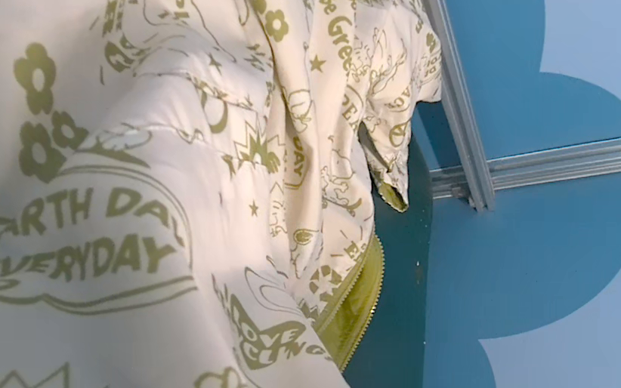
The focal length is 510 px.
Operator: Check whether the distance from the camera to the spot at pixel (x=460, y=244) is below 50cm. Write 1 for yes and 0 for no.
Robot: 0
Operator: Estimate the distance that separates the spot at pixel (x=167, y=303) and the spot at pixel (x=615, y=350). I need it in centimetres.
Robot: 71.1cm
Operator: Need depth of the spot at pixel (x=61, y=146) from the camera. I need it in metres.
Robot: 0.169m
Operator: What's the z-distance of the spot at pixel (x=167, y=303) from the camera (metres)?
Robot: 0.125m
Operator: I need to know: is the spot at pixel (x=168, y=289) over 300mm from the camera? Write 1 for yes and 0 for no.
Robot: 0
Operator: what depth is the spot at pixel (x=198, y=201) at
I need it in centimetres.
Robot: 16.3cm
